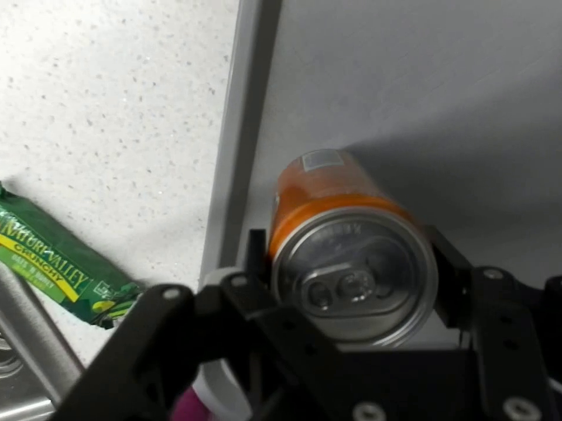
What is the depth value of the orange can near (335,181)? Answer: roughly 162 millimeters
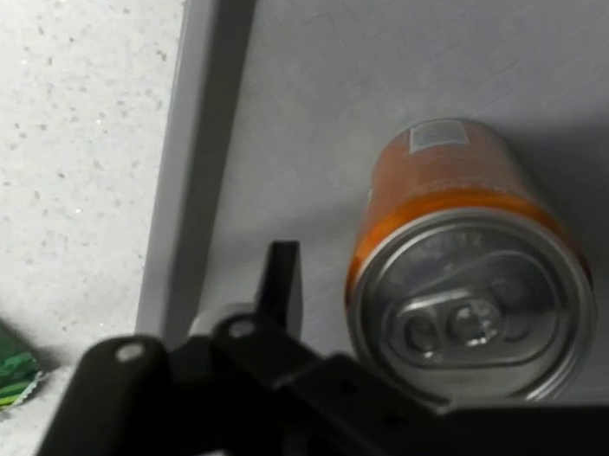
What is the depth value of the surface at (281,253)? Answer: roughly 150 millimeters
